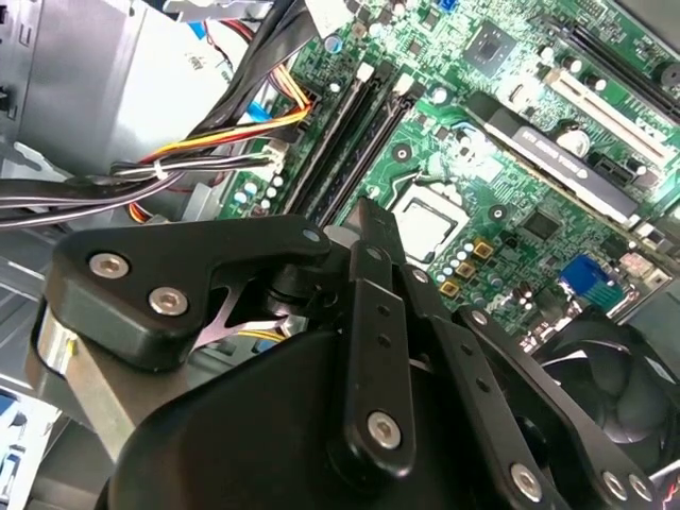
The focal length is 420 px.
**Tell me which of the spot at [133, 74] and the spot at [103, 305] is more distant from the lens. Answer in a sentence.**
Of the spot at [133, 74] and the spot at [103, 305], the more distant from the viewpoint is the spot at [133, 74].

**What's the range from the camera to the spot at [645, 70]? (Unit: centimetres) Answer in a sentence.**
The spot at [645, 70] appears at a camera distance of 22.5 cm.

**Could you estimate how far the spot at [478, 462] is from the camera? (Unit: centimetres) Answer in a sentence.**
The spot at [478, 462] appears at a camera distance of 7.2 cm.

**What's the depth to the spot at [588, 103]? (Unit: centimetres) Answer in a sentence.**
Judging by eye, the spot at [588, 103] is 22.5 cm from the camera.

